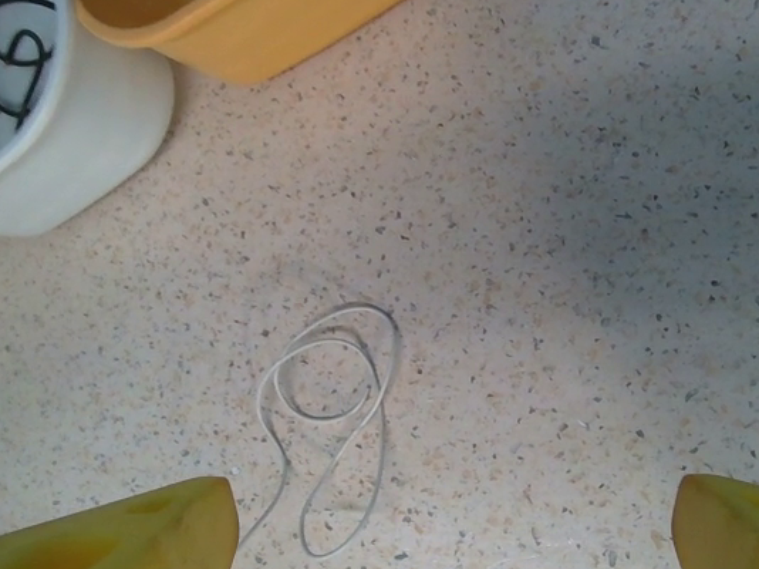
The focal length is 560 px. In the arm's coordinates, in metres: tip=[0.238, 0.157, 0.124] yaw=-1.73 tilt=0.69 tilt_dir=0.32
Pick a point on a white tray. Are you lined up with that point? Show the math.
White tray: at (74, 138)
Where the gripper would land if lowered vertically: (565, 440)
Gap right in the image ≈ -0.191 m
Gap up in the image ≈ 0.122 m
Image right, in the arm's axes = (cos(yaw), sin(yaw)) = (cos(-1.73), sin(-1.73)) = (-0.159, -0.987)
Image up, in the arm's axes = (-sin(yaw), cos(yaw)) = (0.987, -0.159)
Move = gap right × image right + gap up × image up = -0.191 × (-0.159, -0.987) + 0.122 × (0.987, -0.159) = (0.151, 0.169) m
New position = tip + move = (0.238, 0.157) + (0.151, 0.169) = (0.389, 0.326) m
Length of the move = √(0.151² + 0.169²) = 0.227 m
Lined up (within 0.02 m)? 0.227 ≥ 0.02, so no
